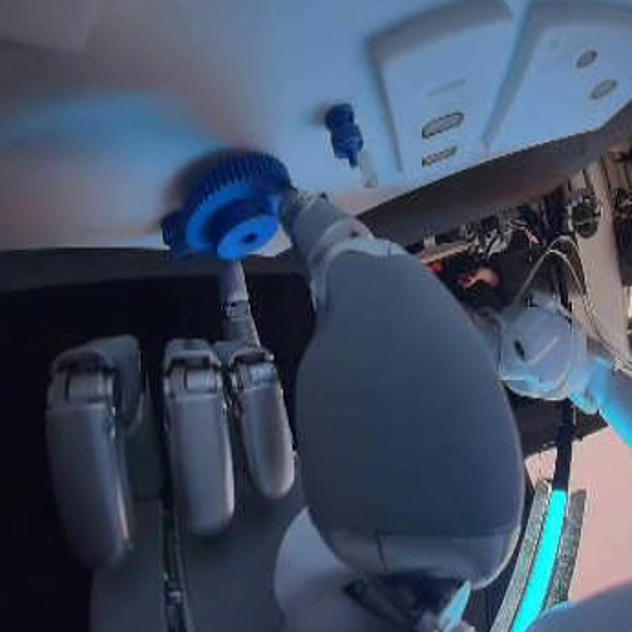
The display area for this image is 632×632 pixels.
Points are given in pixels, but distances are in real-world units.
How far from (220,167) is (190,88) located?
0.04 meters

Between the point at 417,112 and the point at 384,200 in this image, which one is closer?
the point at 417,112

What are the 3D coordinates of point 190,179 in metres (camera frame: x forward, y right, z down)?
(0.101, -0.059, -0.053)

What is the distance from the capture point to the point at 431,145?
129 mm

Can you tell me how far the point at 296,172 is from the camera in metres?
0.14

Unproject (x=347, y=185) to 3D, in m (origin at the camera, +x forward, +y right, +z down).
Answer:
(0.172, 0.024, -0.077)

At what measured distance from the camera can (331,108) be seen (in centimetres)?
9.2

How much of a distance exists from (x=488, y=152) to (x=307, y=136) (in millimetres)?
161

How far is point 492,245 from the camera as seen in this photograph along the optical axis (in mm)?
1086

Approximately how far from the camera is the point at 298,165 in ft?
0.42

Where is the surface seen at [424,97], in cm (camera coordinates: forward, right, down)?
(8.6, 4.9, -7.6)

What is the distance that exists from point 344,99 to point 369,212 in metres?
0.17

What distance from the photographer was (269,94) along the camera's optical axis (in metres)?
0.07

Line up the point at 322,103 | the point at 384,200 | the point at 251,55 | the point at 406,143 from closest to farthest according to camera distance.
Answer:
the point at 251,55
the point at 322,103
the point at 406,143
the point at 384,200

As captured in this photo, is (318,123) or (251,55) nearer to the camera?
(251,55)

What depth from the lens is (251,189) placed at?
0.339 ft

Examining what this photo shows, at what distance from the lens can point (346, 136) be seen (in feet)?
0.31

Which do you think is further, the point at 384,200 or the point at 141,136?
the point at 384,200

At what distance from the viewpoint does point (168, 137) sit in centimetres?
7.3

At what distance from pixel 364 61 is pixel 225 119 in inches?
2.15

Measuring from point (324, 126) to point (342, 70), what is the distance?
0.03 meters

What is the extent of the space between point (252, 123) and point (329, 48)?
39 mm

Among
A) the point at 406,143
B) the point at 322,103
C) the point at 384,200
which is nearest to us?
the point at 322,103
